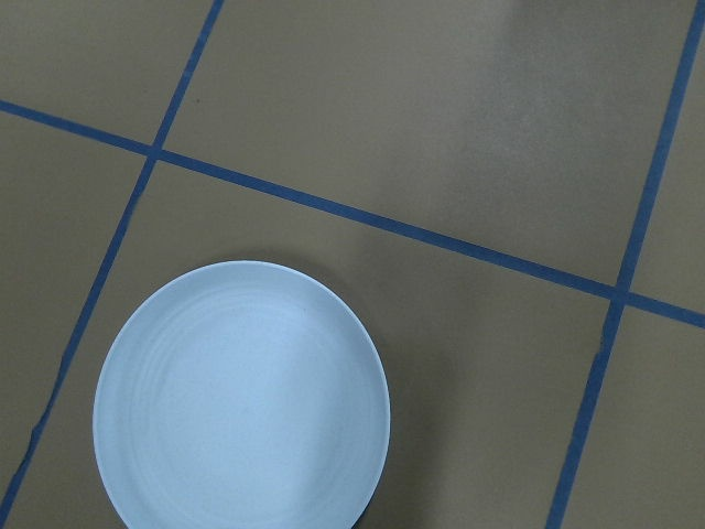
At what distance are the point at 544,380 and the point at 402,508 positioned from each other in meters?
0.141

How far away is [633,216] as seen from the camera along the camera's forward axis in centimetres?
38.5

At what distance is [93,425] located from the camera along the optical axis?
420mm

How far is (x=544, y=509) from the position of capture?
0.361m

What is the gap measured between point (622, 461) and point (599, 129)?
9.78 inches

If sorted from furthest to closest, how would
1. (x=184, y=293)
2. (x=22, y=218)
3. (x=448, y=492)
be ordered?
(x=22, y=218) → (x=184, y=293) → (x=448, y=492)

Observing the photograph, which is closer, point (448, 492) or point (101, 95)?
point (448, 492)

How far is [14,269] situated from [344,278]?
30.1cm

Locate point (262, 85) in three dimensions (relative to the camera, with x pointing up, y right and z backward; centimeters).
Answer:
(15.7, -8.1, -45.1)

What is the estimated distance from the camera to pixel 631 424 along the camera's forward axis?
36.2cm

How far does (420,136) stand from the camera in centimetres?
42.1

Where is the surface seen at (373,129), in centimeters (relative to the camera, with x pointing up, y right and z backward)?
(11.2, 1.7, -42.8)

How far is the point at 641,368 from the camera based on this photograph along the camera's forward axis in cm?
36.7

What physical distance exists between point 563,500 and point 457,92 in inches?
12.71

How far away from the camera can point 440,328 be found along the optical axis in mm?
394

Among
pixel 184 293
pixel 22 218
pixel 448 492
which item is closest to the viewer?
pixel 448 492

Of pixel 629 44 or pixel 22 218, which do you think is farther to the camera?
pixel 22 218

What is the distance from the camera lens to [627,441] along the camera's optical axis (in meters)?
0.361

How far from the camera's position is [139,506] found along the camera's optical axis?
0.385 metres

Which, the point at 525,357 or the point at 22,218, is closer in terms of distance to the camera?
the point at 525,357

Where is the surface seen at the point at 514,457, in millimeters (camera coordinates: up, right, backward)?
(-142, 117, -370)

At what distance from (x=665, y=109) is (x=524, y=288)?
17.9 cm

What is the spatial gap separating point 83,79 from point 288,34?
20.1cm
